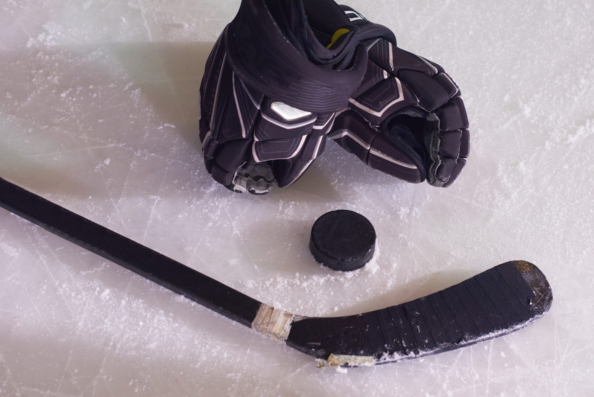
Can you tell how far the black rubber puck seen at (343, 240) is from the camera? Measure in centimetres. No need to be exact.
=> 95 centimetres
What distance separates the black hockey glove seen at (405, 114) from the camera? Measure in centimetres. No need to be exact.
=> 100 centimetres
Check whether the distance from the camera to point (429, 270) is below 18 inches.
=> no
